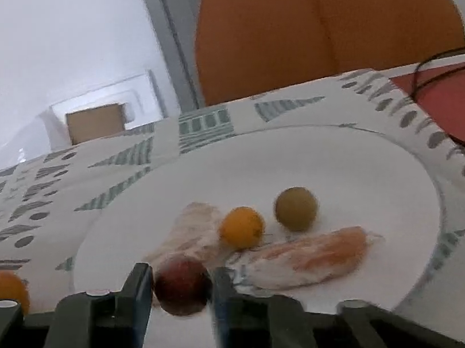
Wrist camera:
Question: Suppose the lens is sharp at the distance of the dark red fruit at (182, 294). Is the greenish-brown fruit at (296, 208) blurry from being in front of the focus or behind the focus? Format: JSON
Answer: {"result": "behind the focus"}

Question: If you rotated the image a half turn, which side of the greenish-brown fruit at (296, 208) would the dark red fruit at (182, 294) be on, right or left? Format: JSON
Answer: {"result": "right"}

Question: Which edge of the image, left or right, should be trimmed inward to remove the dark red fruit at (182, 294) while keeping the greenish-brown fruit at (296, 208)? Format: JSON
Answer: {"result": "left"}

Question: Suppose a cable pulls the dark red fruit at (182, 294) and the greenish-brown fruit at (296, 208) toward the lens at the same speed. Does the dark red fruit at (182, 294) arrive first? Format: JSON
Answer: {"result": "yes"}

